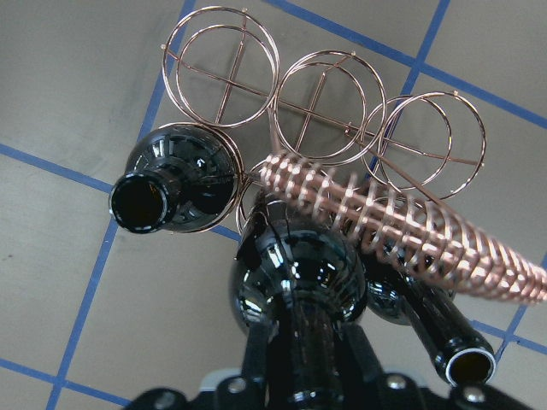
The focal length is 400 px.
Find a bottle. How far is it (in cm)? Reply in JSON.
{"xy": [179, 184], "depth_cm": 18.7}
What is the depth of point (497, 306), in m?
0.462
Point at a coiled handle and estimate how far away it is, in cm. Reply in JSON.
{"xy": [416, 235], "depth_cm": 10.4}
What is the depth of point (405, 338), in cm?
46.5
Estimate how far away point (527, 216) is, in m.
0.441
